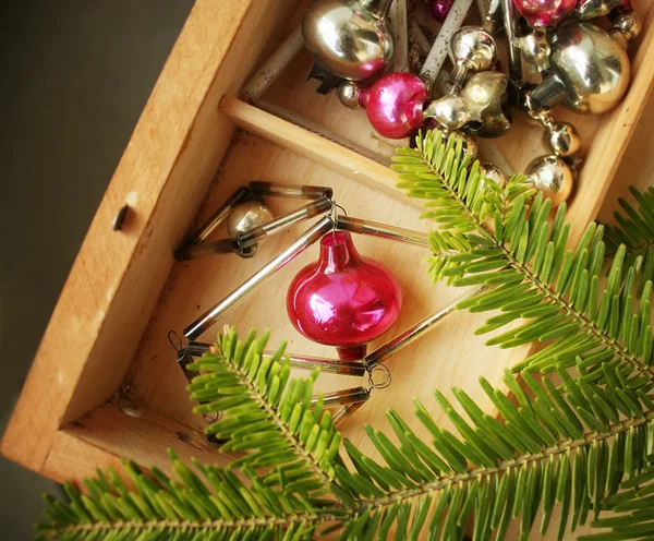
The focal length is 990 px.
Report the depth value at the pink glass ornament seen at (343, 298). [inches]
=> 11.9 in
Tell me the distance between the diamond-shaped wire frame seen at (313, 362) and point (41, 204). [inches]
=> 5.3 in
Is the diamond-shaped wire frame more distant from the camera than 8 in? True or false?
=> True
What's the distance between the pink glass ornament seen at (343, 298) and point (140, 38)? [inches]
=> 5.5 in
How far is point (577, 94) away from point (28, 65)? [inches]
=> 7.9 in
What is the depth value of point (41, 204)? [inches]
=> 14.8 in
